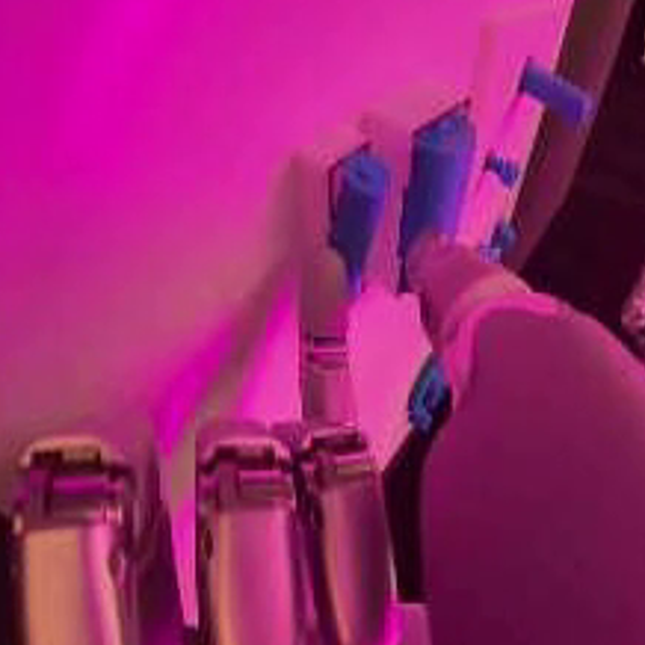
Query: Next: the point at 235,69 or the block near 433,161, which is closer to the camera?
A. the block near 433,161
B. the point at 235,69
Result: B. the point at 235,69
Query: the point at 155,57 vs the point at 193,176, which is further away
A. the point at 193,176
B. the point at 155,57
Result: A. the point at 193,176
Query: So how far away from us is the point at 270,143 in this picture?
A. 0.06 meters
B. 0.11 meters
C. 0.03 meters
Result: B. 0.11 meters
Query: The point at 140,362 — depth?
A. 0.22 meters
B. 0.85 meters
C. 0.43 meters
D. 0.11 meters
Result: D. 0.11 meters
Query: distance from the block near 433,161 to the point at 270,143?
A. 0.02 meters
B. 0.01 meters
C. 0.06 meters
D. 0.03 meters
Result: C. 0.06 meters
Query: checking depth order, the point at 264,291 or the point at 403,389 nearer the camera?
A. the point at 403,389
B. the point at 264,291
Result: B. the point at 264,291
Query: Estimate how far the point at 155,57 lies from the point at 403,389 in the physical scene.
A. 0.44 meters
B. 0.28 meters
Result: B. 0.28 meters
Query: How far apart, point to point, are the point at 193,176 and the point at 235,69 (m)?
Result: 0.02 meters
